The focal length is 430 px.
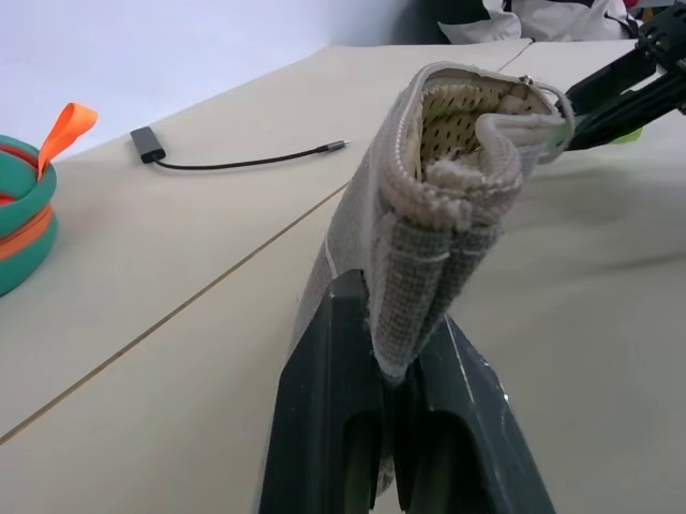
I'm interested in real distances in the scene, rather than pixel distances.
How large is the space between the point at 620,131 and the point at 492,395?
0.26m

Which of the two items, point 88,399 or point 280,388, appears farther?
point 88,399

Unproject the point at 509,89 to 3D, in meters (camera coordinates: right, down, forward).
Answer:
(0.037, -0.037, 0.091)

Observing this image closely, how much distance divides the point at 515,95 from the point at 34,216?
31.6 centimetres

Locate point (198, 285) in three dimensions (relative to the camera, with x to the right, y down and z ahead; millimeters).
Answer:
(-92, 18, 273)

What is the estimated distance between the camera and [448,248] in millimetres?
54

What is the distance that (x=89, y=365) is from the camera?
22.9 centimetres

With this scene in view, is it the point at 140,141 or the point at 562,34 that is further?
the point at 562,34

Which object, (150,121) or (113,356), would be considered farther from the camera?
(150,121)

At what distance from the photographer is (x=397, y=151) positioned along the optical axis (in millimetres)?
61

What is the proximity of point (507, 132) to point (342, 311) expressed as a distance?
0.149ft

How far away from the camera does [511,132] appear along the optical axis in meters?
0.08

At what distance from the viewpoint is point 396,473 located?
68mm

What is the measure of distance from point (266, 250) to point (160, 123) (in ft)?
1.28

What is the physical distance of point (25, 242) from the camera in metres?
0.28

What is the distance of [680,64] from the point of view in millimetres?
226

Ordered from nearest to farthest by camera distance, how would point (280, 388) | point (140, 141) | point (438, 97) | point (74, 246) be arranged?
point (280, 388) → point (438, 97) → point (74, 246) → point (140, 141)

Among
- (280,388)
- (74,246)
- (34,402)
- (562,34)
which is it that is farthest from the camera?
(562,34)

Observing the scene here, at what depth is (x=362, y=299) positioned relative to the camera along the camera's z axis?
0.07 meters

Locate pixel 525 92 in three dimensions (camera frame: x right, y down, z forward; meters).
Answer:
(0.040, -0.036, 0.091)

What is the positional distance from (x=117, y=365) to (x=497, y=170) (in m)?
0.23

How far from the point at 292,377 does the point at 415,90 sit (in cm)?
6.0

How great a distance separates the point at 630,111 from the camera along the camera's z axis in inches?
9.61
